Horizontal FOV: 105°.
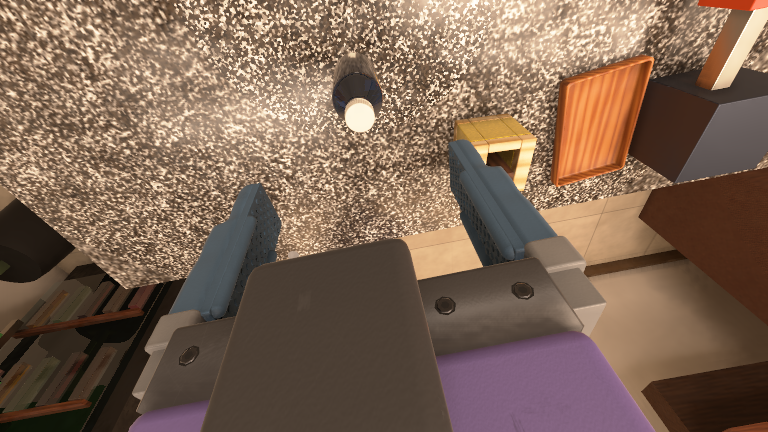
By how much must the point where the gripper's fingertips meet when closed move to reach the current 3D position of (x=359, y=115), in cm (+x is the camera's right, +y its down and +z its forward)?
(-1.5, -9.6, 17.6)

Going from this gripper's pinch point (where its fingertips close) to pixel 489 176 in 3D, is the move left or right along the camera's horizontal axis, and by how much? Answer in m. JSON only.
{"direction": "right", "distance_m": 0.054}

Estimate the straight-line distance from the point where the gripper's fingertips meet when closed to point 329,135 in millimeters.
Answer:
405

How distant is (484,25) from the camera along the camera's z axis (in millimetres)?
448

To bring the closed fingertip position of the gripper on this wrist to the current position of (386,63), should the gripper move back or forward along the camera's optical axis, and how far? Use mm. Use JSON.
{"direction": "forward", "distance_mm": 310}

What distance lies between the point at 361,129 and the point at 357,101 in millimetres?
31

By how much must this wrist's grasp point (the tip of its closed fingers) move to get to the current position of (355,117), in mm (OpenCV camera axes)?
(-19, -94, 177)

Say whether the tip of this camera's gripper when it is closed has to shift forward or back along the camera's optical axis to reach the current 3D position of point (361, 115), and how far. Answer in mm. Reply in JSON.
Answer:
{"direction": "forward", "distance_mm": 176}

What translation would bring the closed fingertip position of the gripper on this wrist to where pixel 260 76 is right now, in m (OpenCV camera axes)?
(-0.178, -0.199, 0.303)

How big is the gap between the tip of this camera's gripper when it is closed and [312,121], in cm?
40.0

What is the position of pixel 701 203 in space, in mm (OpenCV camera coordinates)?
(1697, -67, 1591)

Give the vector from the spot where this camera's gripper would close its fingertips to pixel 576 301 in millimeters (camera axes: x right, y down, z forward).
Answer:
(61, 38, -83)

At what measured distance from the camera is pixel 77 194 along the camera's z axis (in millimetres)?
553

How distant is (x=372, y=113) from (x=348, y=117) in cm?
2.7

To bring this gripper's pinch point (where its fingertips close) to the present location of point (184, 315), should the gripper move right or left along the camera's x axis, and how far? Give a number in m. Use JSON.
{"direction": "left", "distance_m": 0.048}

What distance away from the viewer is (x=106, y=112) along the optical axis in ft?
1.54

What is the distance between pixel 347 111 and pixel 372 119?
0.096ft

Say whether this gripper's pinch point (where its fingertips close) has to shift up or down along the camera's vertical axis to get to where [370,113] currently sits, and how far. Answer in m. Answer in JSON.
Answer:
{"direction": "up", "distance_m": 0.098}

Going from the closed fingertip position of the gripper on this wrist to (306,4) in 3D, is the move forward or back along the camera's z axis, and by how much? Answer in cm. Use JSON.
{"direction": "forward", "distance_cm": 25.2}

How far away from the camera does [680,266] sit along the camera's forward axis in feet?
7.27
